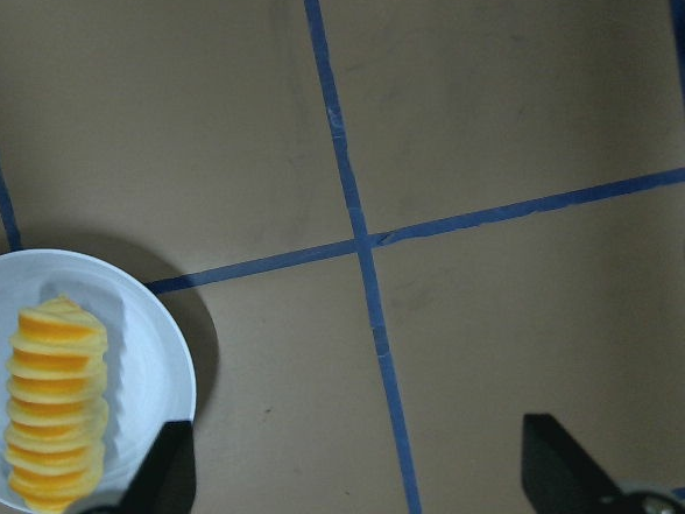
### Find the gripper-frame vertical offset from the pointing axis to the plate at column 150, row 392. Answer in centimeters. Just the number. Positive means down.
8.2

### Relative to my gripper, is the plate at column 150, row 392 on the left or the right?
left

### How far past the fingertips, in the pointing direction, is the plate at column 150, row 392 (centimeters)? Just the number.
23.6

